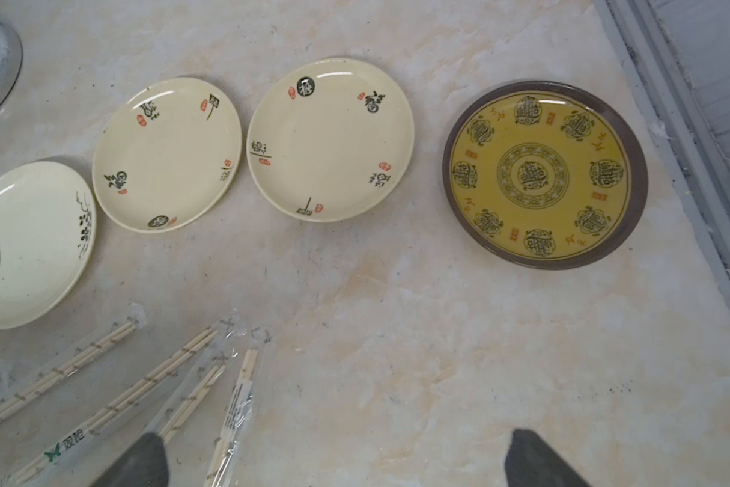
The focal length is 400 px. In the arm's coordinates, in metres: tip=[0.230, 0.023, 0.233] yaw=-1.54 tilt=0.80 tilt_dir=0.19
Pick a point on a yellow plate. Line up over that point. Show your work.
Yellow plate: at (544, 173)
Spot straight below the gripper: (391, 384)
Offset right in the picture ≈ 0.127 m
Offset up in the picture ≈ 0.148 m
Picture right, in the arm's axes = (cos(yaw), sin(yaw)) = (cos(-1.54), sin(-1.54)) = (0.031, -1.000)
Picture up, in the arm's axes = (-sin(yaw), cos(yaw)) = (1.000, 0.031)
Move = offset right * picture right + offset up * picture up = 0.127 * (0.031, -1.000) + 0.148 * (1.000, 0.031) = (0.152, -0.122) m
Target = tip + move = (0.230, 0.023) + (0.152, -0.122) = (0.382, -0.099) m
Length of the move = sqrt(0.152^2 + (-0.122)^2) = 0.195 m
Lined up to begin with (within 0.02 m)? 0.195 >= 0.02, so no
